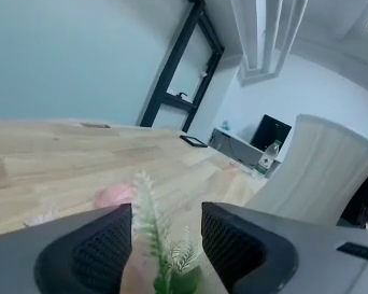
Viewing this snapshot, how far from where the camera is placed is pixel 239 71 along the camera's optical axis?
6.990ft

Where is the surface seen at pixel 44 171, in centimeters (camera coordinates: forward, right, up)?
(23.7, -25.0, -5.2)

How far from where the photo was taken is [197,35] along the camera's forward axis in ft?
4.539

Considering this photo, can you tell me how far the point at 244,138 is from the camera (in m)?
2.868

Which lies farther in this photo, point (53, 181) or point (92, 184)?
point (92, 184)

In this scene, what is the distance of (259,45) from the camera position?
184.8cm

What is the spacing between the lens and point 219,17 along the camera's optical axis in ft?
3.979

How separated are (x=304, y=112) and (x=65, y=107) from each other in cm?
324.9

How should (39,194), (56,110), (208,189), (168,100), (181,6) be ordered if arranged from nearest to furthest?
(39,194) < (208,189) < (56,110) < (181,6) < (168,100)

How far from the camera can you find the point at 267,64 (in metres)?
2.253

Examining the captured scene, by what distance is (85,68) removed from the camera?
71.1 centimetres

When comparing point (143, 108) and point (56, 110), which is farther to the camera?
point (143, 108)

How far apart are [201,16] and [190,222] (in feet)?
5.076

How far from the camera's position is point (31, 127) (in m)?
0.318

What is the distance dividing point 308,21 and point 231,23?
2.500m

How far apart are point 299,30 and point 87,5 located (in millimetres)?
3536

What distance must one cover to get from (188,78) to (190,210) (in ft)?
5.367

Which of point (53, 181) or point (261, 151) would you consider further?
point (261, 151)

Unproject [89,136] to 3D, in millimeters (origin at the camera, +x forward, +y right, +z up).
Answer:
(449, -287, 28)

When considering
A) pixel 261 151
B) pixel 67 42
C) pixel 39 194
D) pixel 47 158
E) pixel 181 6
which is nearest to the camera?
pixel 39 194

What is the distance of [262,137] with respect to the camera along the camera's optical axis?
7.428ft

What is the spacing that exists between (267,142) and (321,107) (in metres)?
1.307

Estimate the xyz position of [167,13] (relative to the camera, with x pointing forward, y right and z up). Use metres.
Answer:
(0.945, -0.109, 0.970)
